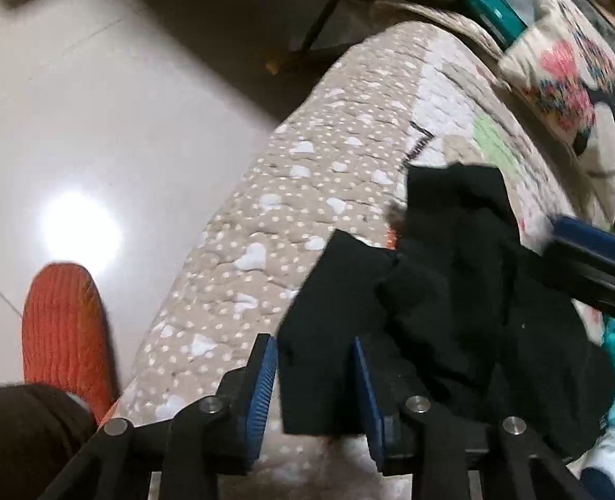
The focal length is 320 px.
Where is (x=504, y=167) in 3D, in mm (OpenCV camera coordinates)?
(215, -92, 297)

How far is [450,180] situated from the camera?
6.95 inches

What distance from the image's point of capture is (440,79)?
0.965 feet

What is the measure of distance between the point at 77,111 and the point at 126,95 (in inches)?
3.87

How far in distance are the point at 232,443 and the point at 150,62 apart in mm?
689

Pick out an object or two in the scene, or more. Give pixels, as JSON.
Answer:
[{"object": "black pants", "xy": [463, 282]}, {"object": "glossy tiled floor", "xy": [29, 114]}, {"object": "floral cushion", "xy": [571, 84]}]

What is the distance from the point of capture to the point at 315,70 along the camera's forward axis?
26.79 inches

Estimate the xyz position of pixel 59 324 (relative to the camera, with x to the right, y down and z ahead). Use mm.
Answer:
(-289, 84, 285)

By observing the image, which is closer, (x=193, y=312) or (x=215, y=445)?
(x=215, y=445)

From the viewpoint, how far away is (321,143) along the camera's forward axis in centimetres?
22.0

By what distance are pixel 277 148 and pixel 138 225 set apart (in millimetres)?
327

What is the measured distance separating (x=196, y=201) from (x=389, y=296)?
42.3 cm

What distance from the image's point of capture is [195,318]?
156mm

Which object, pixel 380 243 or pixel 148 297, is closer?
pixel 380 243

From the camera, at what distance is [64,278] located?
31.5 cm

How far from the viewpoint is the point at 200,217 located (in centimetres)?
50.0

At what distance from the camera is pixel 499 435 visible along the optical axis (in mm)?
58

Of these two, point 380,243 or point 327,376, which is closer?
point 327,376
